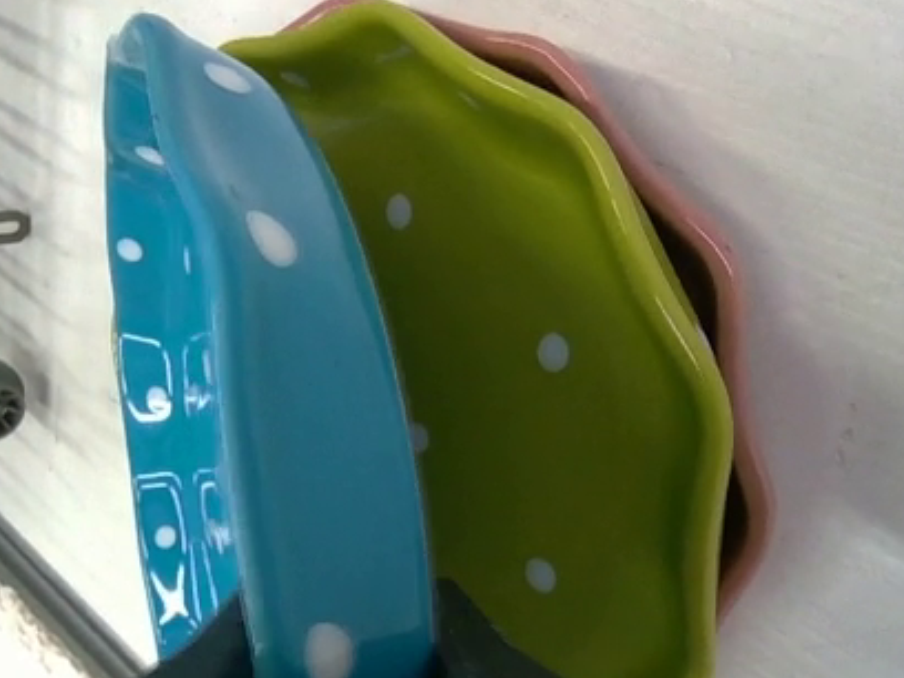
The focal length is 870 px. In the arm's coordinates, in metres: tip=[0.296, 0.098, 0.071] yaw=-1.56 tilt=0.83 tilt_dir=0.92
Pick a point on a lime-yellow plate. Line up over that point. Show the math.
Lime-yellow plate: at (568, 399)
Spot straight below the gripper: (503, 503)
Error right in the image ≈ 0.013 m
Error up in the image ≈ 0.026 m
Image right, in the arm's axes = (cos(yaw), sin(yaw)) = (cos(-1.56), sin(-1.56)) = (0.011, -1.000)
Image up, in the arm's axes = (-sin(yaw), cos(yaw)) = (1.000, 0.011)
Move = error right · image right + error up · image up = 0.013 · (0.011, -1.000) + 0.026 · (1.000, 0.011) = (0.026, -0.013) m
Goal = tip + move = (0.296, 0.098) + (0.026, -0.013) = (0.322, 0.085) m
Distance to move = √(0.026² + (-0.013)²) = 0.029 m
Lined up to begin with (within 0.02 m)? 0.029 ≥ 0.02, so no
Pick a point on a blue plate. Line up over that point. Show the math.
Blue plate: at (262, 399)
Spot straight below the gripper: (503, 503)
Error right in the image ≈ 0.010 m, after correcting for the viewing angle (in raw pixels, the point is left of the landing spot)
Error up in the image ≈ 0.044 m
Image right, in the arm's axes = (cos(yaw), sin(yaw)) = (cos(-1.56), sin(-1.56)) = (0.011, -1.000)
Image up, in the arm's axes = (-sin(yaw), cos(yaw)) = (1.000, 0.011)
Move = error right · image right + error up · image up = 0.010 · (0.011, -1.000) + 0.044 · (1.000, 0.011) = (0.044, -0.010) m
Goal = tip + move = (0.296, 0.098) + (0.044, -0.010) = (0.340, 0.088) m
Distance to move = √(0.044² + (-0.010)²) = 0.045 m
Lined up to begin with (within 0.02 m)? 0.045 ≥ 0.02, so no
